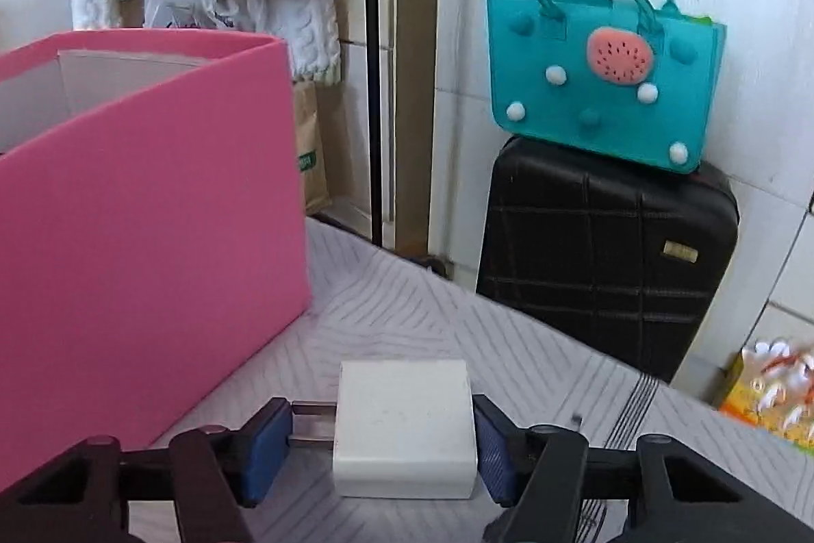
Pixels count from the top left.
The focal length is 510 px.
what is distance of the small white box to the camera
Use a full sentence. The z-distance from the camera to the small white box is 12.7 centimetres.
If I'm looking through this camera, how far away is the black suitcase? Use a full sentence. The black suitcase is at a depth of 63.5 centimetres.
How far does the teal bag lie from the point of view of this shot? Use a full sentence. From the lens, the teal bag is about 56.6 centimetres away.
Kindly provide the distance between the small white box at <403, 435> and the black suitcase at <616, 253>. Use a full sentence. distance from the small white box at <403, 435> to the black suitcase at <616, 253> is roughly 60.6 centimetres
What does the small white box measure across? Use a full sentence. Measured across, the small white box comes to 3.6 centimetres.
